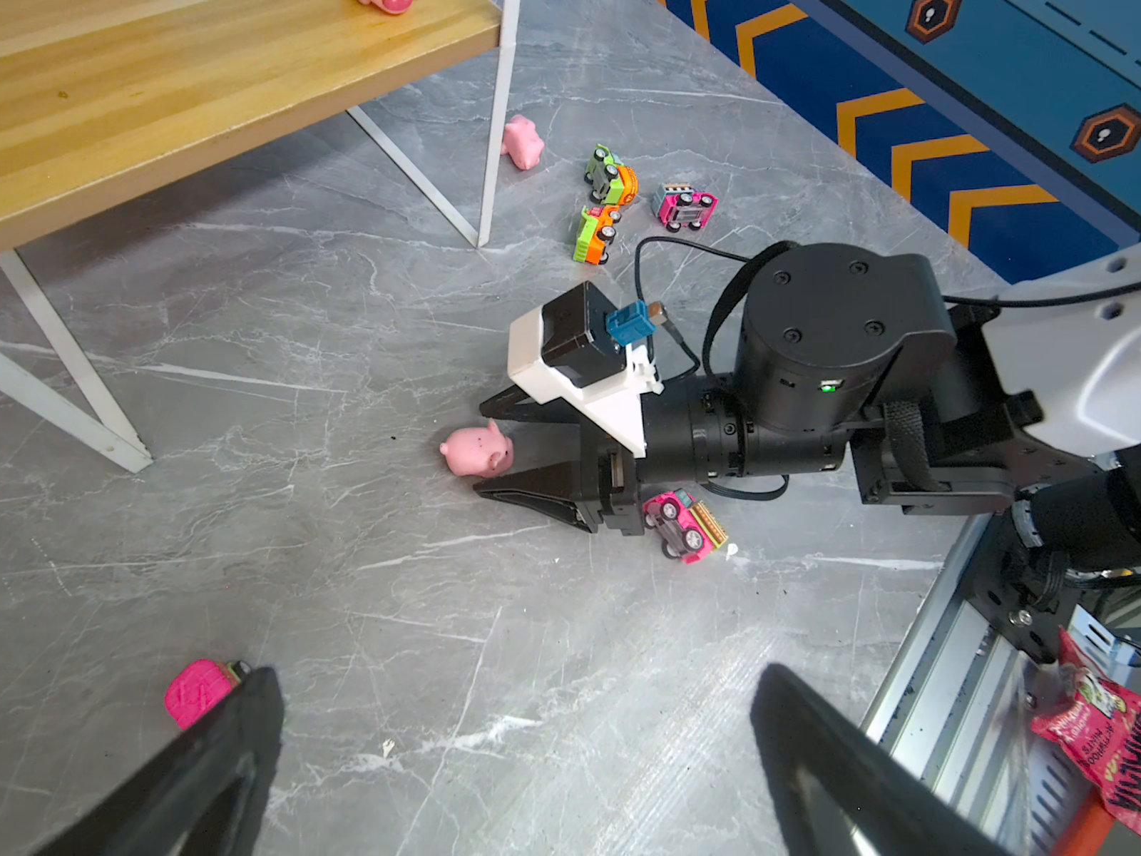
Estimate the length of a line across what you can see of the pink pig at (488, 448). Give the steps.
Real size ≈ 4.4 cm
Edges: (446, 461), (512, 442)
Apparent size = √((512 - 446)² + (461 - 442)²) = 69 px
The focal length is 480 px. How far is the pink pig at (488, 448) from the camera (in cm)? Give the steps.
Distance from the camera = focal length · real size / apparent size = 480 · 4.4 / 69 = 30.6 cm
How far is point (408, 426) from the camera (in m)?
0.335
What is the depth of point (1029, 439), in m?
0.196
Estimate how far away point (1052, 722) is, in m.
0.308
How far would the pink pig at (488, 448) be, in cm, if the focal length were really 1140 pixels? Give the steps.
Distance from the camera = focal length · real size / apparent size = 1140 · 4.4 / 69 = 72.7 cm
